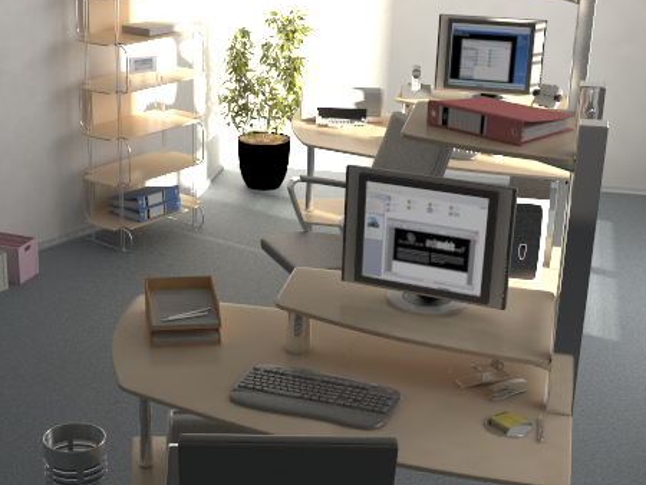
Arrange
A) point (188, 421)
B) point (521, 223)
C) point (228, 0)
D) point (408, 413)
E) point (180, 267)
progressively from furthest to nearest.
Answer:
1. point (228, 0)
2. point (180, 267)
3. point (521, 223)
4. point (188, 421)
5. point (408, 413)

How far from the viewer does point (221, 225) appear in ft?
24.1

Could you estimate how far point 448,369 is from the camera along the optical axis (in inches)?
154

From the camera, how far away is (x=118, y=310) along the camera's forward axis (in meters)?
6.11

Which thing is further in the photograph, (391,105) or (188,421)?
(391,105)

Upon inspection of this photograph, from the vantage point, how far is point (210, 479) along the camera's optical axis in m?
2.83

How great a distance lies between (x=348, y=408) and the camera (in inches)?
142

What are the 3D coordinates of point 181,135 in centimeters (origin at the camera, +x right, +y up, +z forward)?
(-85, 64, 763)

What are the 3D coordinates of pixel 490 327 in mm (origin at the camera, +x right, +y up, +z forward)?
(492, -255, 3823)

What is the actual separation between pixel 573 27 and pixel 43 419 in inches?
172

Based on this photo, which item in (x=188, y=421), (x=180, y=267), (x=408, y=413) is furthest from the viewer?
(x=180, y=267)

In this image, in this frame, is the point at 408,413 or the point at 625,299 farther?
the point at 625,299

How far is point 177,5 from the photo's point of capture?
7.35 m

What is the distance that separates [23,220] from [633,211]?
3.60m

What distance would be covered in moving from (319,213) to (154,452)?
2.67 m

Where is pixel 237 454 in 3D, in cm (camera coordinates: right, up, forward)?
(-19, -47, 278)

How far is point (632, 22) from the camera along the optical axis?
309 inches

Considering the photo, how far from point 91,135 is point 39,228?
602 millimetres

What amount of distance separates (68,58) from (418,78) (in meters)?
1.85

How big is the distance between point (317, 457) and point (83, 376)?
2.81 m

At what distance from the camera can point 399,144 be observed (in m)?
5.53

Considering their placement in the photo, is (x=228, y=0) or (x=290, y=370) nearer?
(x=290, y=370)

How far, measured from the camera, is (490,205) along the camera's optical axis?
3.74 meters
